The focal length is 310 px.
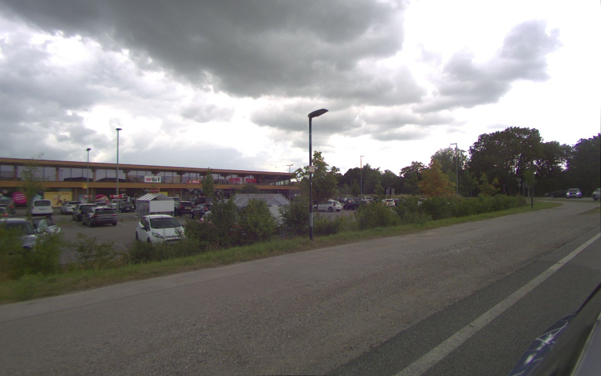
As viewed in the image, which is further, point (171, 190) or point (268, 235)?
point (171, 190)

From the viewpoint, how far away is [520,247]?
8.09 metres

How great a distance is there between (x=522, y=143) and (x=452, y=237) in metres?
74.7

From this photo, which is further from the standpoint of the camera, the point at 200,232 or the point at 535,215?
the point at 535,215

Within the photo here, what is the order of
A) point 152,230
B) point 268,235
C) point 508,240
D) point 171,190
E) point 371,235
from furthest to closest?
1. point 171,190
2. point 152,230
3. point 268,235
4. point 371,235
5. point 508,240

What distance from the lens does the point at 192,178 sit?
2954 inches

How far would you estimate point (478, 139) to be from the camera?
79.7 m

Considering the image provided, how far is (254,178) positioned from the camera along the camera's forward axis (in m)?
76.5

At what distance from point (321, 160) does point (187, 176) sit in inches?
2508

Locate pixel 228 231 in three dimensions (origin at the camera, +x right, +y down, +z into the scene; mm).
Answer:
(-2874, 1913, 13235)

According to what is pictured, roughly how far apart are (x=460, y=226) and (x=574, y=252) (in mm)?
6683

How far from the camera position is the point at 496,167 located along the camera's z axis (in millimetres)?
71825

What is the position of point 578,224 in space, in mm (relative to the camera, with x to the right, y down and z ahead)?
(11691, 1593, 12881)

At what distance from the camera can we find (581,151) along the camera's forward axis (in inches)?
2917

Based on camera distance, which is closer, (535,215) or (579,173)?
(535,215)

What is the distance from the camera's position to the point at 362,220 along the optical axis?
1663 centimetres

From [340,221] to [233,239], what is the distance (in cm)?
474

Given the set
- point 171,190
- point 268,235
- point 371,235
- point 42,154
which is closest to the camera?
point 371,235

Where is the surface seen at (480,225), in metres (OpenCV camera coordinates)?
(8.14, 1.75, 13.74)

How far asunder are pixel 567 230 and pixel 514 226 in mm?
2373

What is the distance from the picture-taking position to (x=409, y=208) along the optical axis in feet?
66.6

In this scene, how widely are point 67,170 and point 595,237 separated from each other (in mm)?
72704

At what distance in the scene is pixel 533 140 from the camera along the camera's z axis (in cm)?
7542
